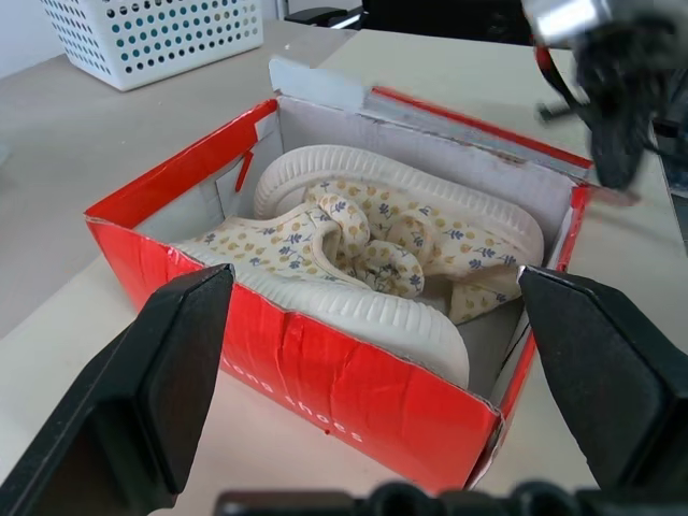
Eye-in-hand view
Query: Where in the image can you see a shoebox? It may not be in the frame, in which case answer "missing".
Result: (324, 371)
